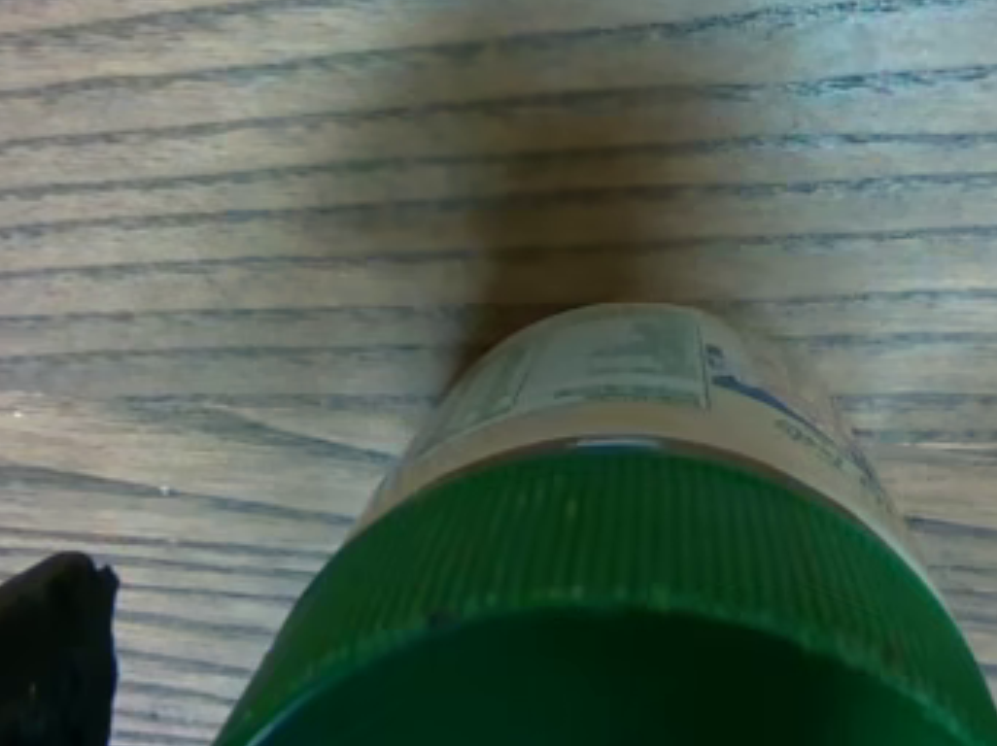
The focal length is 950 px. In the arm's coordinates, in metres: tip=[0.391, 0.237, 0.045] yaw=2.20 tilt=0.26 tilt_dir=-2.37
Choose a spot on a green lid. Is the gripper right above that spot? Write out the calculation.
Green lid: at (616, 619)
Going straight down, the gripper lands at: (604, 436)
Error right in the image ~ 0.003 m
Error up in the image ~ 0.019 m (measured in the arm's xy plane; from this camera angle, the point appears below the landing spot)
Image right, in the arm's axes = (cos(yaw), sin(yaw)) = (cos(2.20), sin(2.20)) = (-0.589, 0.808)
Image up, in the arm's axes = (-sin(yaw), cos(yaw)) = (-0.808, -0.589)
Move = error right * image right + error up * image up = 0.003 * (-0.589, 0.808) + 0.019 * (-0.808, -0.589) = (-0.017, -0.009) m
New position = tip + move = (0.391, 0.237) + (-0.017, -0.009) = (0.374, 0.228) m
Distance to move = sqrt((-0.017)**2 + (-0.009)**2) = 0.019 m
Lined up (within 0.02 m)? 0.019 < 0.02, so yes
